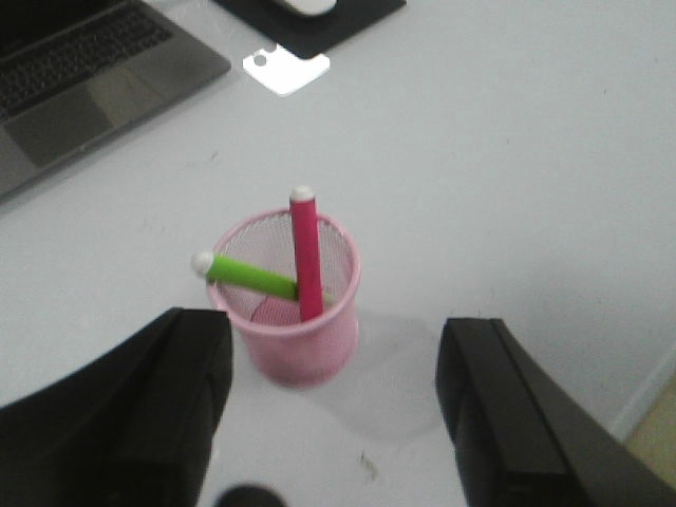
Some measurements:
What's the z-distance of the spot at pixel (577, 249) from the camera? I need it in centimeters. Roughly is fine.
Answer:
approximately 41 cm
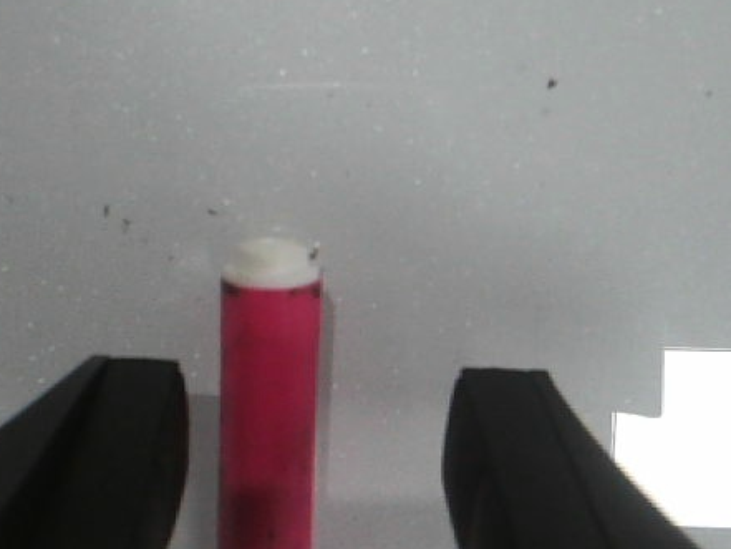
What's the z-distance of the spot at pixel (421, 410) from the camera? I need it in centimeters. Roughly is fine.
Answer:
approximately 13 cm
